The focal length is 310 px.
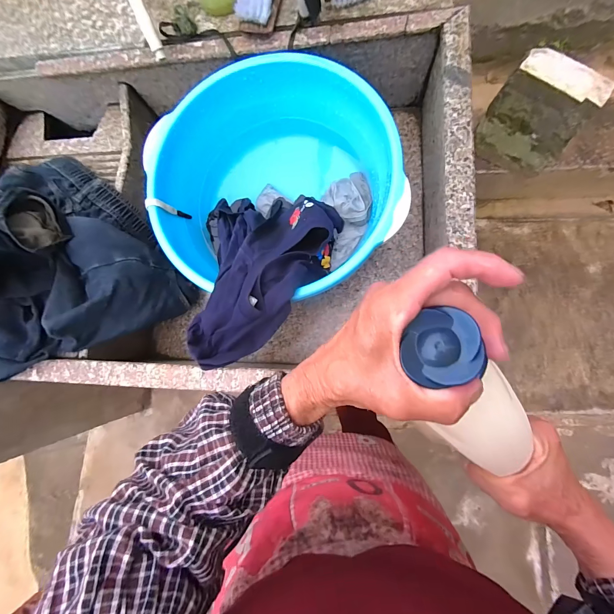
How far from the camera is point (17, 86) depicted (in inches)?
25.63

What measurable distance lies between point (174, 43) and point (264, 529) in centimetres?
79.4

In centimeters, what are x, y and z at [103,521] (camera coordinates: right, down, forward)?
(-13.5, 14.2, 20.4)

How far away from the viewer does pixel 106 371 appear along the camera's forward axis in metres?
0.508

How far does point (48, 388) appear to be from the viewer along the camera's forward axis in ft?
2.892

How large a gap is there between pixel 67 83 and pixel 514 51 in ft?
4.232

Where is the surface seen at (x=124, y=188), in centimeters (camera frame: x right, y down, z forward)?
(-37.1, -24.1, 62.6)

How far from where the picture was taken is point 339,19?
1.711 feet

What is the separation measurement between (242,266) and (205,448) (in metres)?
0.320

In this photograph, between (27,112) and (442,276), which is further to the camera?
(27,112)

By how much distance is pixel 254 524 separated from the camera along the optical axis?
403 millimetres

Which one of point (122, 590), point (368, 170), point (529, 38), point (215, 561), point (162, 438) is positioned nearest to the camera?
point (122, 590)

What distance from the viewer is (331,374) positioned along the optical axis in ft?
0.610

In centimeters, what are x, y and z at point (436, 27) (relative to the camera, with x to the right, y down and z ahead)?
(20.8, -45.0, 49.6)

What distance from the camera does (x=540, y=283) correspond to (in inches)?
43.09

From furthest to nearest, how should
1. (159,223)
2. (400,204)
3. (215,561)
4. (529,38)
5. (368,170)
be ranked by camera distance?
1. (529,38)
2. (368,170)
3. (159,223)
4. (400,204)
5. (215,561)

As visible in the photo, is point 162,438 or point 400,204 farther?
point 400,204

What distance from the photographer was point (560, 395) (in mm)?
1064

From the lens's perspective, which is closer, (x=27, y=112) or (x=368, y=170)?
(x=368, y=170)

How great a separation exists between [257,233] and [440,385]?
445 mm

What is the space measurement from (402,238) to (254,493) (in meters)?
0.558

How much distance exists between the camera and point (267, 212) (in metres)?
0.648
